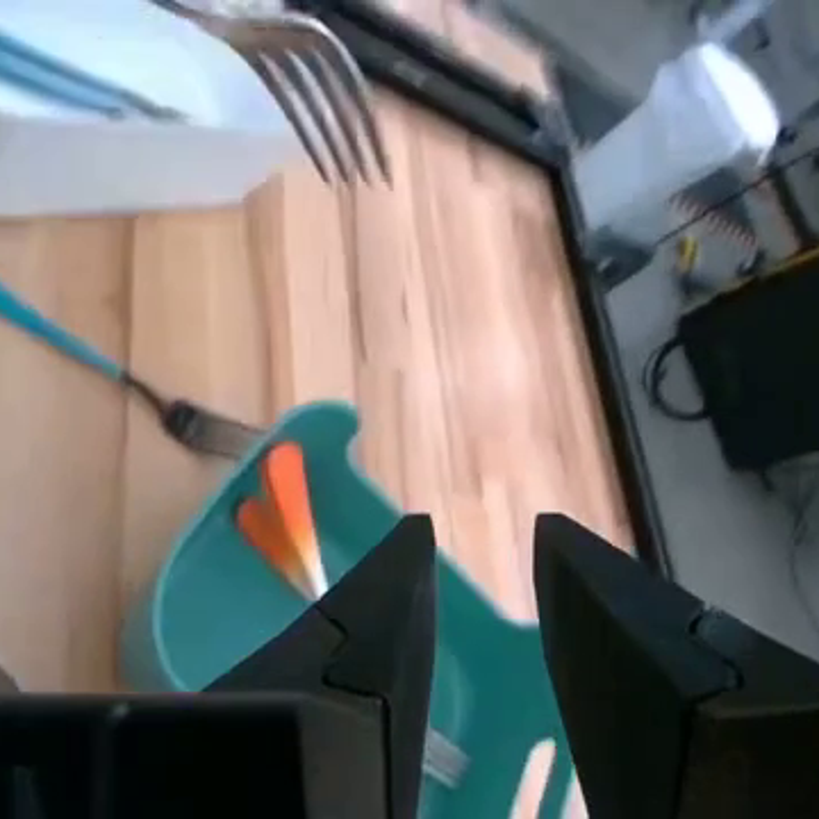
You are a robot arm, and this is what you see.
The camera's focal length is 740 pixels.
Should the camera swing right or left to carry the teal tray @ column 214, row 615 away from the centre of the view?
right
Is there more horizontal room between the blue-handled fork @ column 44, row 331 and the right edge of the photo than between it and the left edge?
yes
